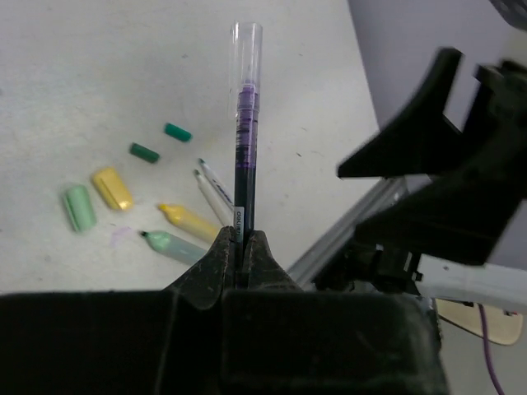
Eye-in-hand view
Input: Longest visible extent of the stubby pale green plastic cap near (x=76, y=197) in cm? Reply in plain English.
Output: 4.3 cm, roughly.
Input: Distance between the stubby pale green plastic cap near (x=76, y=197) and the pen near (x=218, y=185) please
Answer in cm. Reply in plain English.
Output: Looks like 16.9 cm.
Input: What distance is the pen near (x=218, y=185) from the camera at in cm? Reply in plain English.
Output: 41.9 cm.
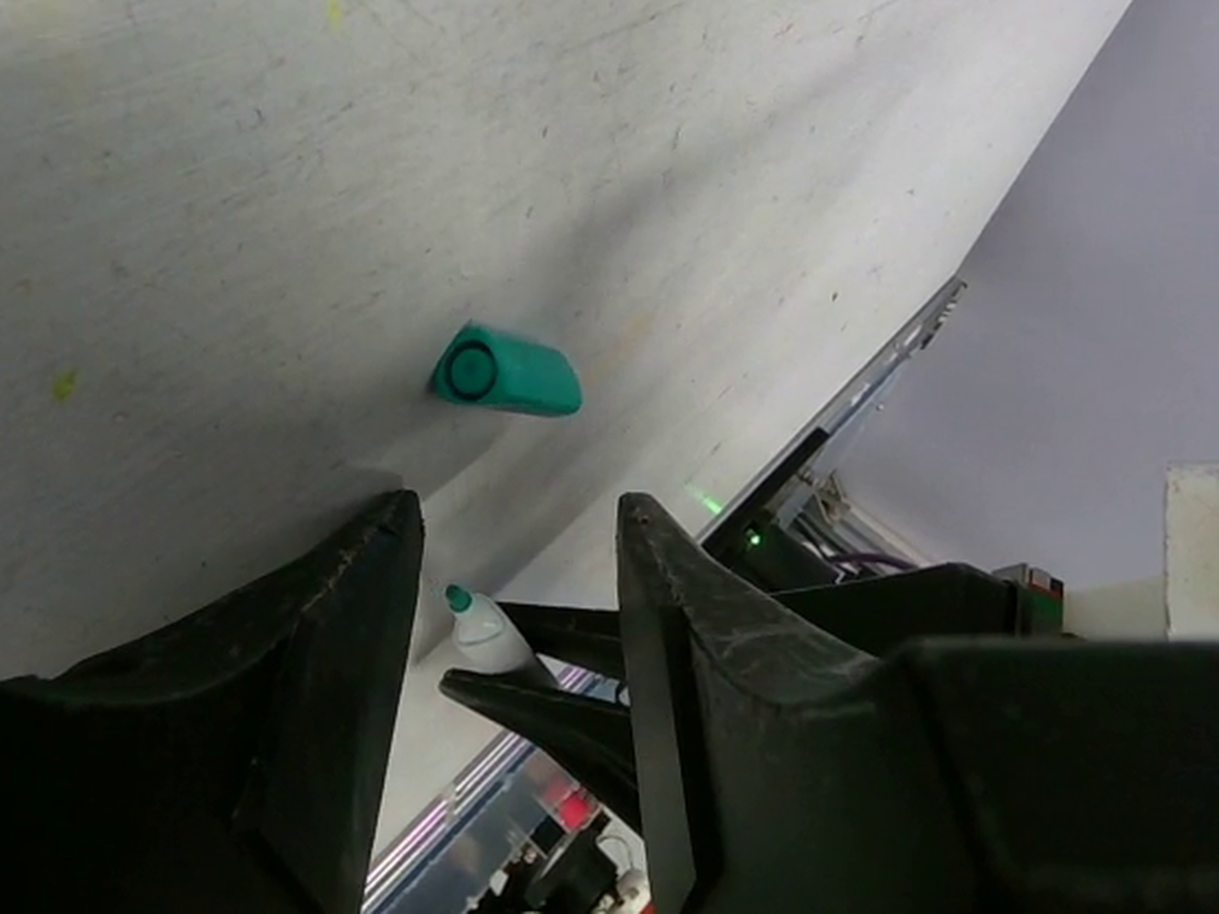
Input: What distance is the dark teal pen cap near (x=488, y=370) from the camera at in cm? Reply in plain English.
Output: 13.1 cm.
